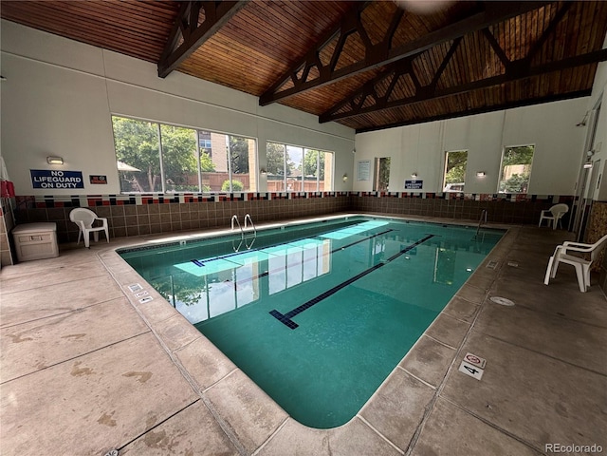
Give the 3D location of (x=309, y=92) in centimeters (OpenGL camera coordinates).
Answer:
(17, 380, -671)

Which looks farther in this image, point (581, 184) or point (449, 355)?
point (581, 184)

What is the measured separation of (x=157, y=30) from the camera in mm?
4066

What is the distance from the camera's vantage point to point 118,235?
15.6ft

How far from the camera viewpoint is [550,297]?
2.37 metres

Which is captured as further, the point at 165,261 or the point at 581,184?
the point at 581,184

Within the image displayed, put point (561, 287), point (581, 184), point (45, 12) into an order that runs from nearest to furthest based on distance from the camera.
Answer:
point (561, 287)
point (45, 12)
point (581, 184)

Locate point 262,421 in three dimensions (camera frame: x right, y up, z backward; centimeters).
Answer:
(-19, -88, -109)

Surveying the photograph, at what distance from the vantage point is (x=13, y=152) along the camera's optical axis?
369 centimetres

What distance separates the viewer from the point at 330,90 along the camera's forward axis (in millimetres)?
6758

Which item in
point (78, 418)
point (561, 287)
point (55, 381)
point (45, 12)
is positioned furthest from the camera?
point (45, 12)

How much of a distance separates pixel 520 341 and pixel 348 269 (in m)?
2.32

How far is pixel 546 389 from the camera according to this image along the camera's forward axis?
1280 mm

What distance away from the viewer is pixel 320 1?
4043mm

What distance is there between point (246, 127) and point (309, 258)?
4091 mm

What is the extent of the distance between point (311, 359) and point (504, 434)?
116 cm

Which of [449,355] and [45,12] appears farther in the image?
[45,12]

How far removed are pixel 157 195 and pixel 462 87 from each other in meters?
7.06

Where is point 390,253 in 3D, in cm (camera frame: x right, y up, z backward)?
(173, -50, -477)

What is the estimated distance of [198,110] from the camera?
543 cm

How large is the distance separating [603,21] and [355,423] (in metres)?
7.25

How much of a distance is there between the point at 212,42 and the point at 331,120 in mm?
4383

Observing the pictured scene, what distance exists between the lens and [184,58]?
13.2ft
